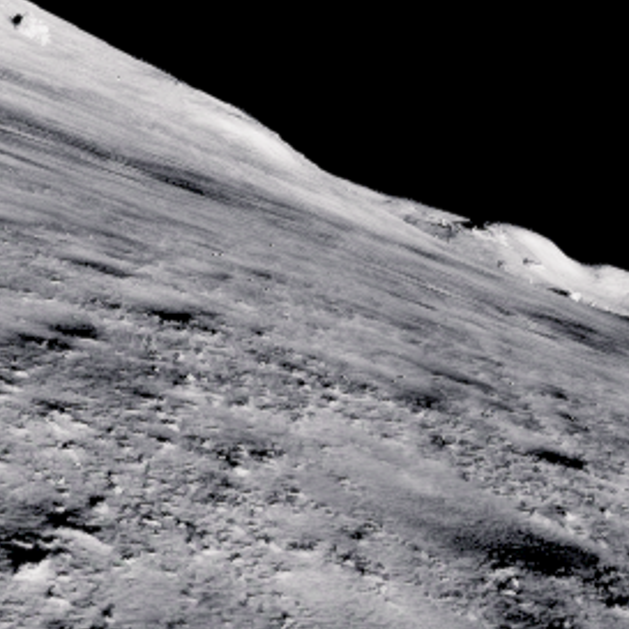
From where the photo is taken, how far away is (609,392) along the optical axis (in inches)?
476

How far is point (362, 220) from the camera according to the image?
2522 inches

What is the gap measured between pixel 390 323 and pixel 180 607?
7.88m

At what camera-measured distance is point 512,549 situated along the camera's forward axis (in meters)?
3.79

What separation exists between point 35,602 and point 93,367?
1979mm

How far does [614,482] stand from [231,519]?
4.20 meters

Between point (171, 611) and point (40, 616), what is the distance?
15.4 inches

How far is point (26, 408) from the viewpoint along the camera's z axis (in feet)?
10.2

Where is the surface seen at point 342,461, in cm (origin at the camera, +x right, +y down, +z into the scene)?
(14, 77, 402)

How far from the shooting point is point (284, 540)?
115 inches

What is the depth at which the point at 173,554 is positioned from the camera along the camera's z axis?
8.24ft

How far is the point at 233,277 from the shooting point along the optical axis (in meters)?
8.58

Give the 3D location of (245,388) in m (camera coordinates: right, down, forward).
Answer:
(-0.43, 0.44, 4.60)

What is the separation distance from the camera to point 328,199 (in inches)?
2687

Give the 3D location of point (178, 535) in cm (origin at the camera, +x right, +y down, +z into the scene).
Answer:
(-48, 76, 263)

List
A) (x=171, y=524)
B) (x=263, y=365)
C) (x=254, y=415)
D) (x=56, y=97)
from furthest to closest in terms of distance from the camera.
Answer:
1. (x=56, y=97)
2. (x=263, y=365)
3. (x=254, y=415)
4. (x=171, y=524)

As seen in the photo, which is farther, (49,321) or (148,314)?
(148,314)

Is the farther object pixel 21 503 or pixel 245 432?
pixel 245 432

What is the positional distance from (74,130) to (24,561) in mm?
28572

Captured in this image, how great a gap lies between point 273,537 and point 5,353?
1.65 m

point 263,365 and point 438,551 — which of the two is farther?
point 263,365

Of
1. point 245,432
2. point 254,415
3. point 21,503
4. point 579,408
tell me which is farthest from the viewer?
point 579,408

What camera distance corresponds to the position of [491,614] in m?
3.03
